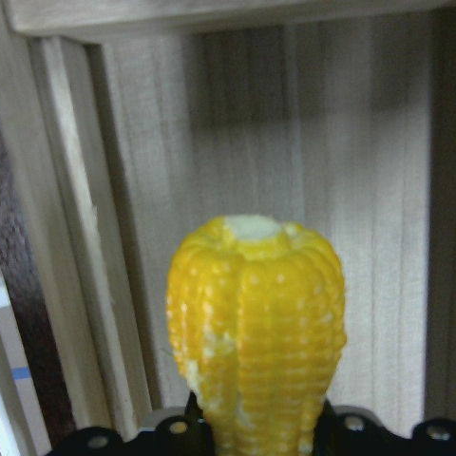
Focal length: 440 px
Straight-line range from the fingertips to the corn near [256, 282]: 2.8 inches.
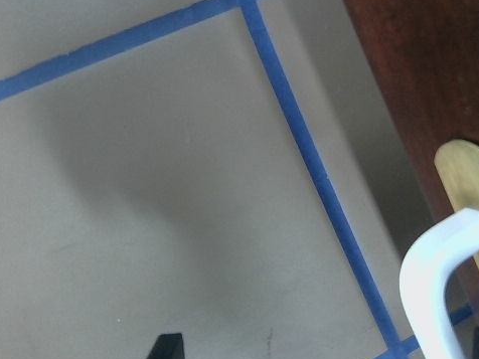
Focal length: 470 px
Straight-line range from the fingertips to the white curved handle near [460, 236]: 2.4 inches.
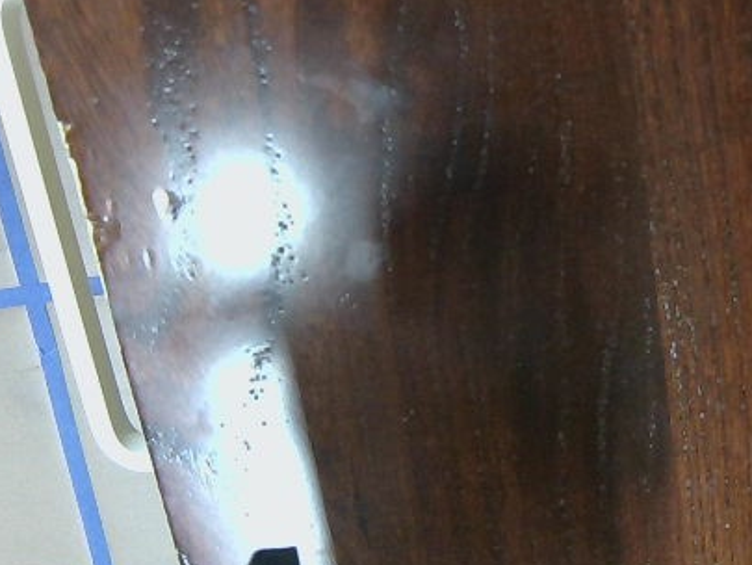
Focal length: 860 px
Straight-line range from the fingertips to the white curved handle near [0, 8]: 8.9 inches.
